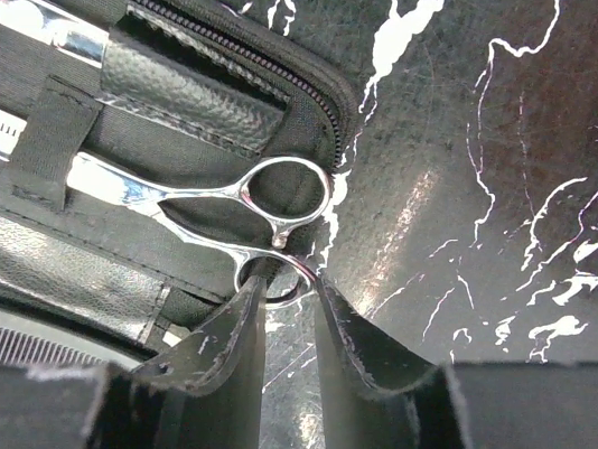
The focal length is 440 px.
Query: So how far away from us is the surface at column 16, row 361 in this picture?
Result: Approximately 15.4 cm.
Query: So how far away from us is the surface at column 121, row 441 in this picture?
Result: Approximately 4.1 cm.
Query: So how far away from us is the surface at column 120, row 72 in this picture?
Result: Approximately 12.7 cm.
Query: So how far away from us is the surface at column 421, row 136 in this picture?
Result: Approximately 15.2 cm.
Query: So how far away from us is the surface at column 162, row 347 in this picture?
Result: Approximately 16.3 cm.
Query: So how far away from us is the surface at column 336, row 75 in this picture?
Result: Approximately 13.6 cm.
